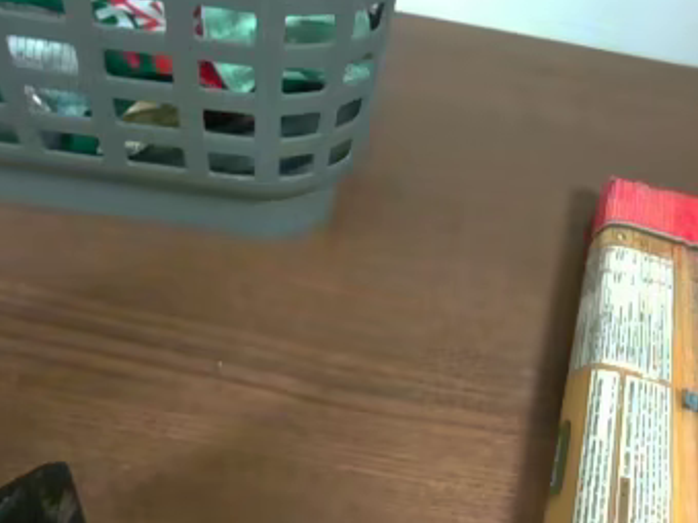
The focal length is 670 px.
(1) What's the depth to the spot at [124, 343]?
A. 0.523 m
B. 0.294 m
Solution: B
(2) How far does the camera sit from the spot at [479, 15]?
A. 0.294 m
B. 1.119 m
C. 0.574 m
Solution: C
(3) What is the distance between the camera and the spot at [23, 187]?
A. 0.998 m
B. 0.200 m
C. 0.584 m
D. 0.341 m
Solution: D
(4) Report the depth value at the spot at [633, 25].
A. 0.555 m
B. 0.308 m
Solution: A
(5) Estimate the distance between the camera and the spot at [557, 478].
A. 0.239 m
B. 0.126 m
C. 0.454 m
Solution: A
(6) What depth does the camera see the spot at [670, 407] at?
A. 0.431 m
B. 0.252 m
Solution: B
